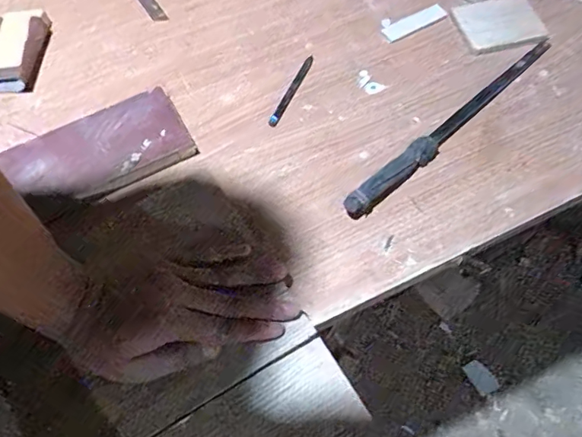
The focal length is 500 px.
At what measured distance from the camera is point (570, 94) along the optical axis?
51.5 centimetres

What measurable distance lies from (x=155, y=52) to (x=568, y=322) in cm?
105.1

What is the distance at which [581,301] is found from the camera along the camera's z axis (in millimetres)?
1115

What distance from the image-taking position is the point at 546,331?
114.4cm

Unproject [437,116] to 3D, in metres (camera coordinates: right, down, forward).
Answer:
(0.148, -0.103, 0.502)

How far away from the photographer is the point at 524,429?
1005 millimetres

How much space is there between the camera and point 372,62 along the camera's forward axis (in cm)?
54.5

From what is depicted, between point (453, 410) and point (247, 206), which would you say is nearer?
point (247, 206)

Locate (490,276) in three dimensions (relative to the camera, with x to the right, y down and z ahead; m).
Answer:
(0.475, 0.139, 1.188)

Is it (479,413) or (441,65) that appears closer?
(441,65)

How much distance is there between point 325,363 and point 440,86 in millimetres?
319

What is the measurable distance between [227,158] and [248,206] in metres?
0.06

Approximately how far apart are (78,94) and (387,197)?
375mm

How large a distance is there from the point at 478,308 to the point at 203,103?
3.061ft

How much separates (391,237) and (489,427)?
77.7 centimetres

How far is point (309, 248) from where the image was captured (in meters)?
0.44

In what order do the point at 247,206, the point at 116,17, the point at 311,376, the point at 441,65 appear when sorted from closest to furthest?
the point at 311,376, the point at 247,206, the point at 441,65, the point at 116,17

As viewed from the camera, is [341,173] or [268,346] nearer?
[268,346]

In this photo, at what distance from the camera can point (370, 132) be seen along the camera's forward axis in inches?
19.64

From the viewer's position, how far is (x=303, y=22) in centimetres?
59.6

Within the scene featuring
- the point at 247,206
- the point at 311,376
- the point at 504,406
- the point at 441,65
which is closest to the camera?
the point at 311,376

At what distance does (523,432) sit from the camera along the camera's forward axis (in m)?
1.00

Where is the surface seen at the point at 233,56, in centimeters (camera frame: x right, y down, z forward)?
(-6.5, -18.5, 57.2)
